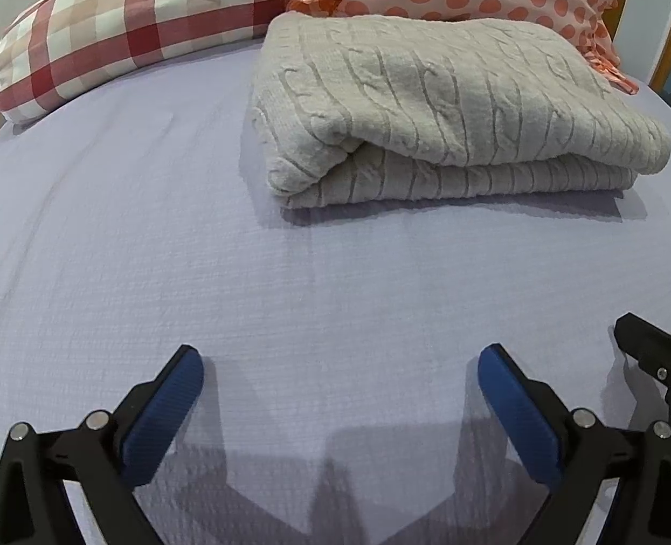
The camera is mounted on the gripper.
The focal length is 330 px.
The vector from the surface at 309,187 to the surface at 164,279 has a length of 3 in.
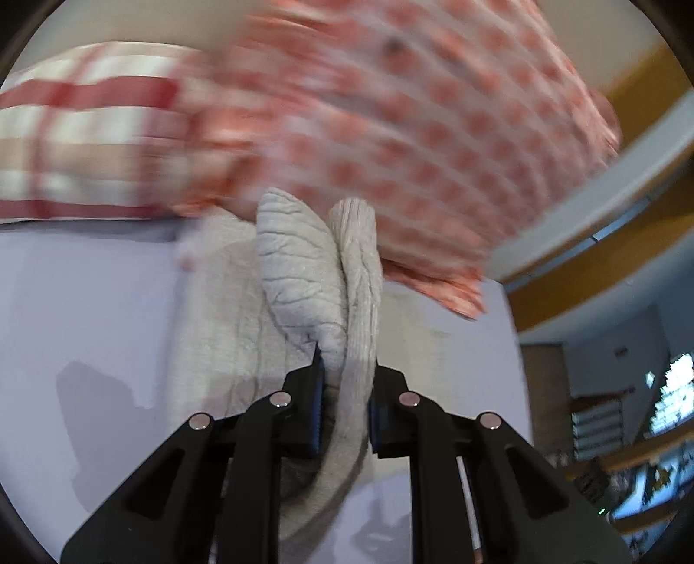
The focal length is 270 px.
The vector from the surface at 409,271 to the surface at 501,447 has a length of 14 in.
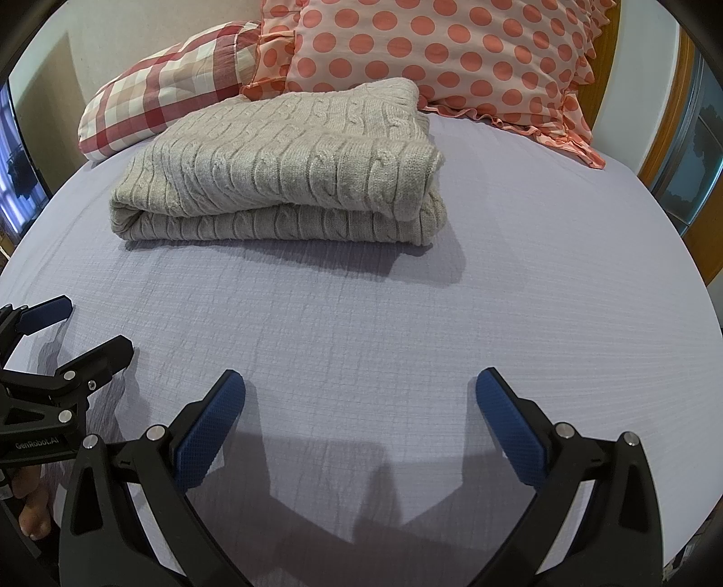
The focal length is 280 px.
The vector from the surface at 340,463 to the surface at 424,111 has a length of 15 in.
